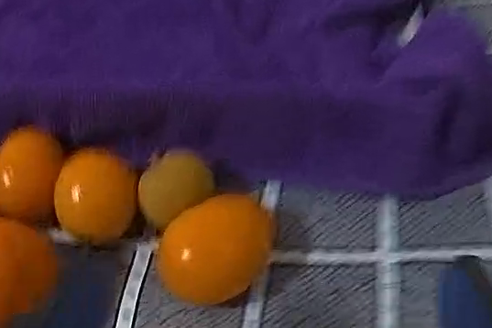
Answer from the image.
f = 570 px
<question>need distance the cloth at pixel (228, 19) to the egg-shaped orange fruit at pixel (213, 251)
Use mm.</question>
<answer>140</answer>
<question>From this photo, how wide is the egg-shaped orange fruit at pixel (213, 251) (mm)?</question>
<answer>40</answer>
<question>Of the egg-shaped orange fruit at pixel (213, 251) and the cloth at pixel (228, 19), which one is farther from the camera?</question>
<answer>cloth</answer>
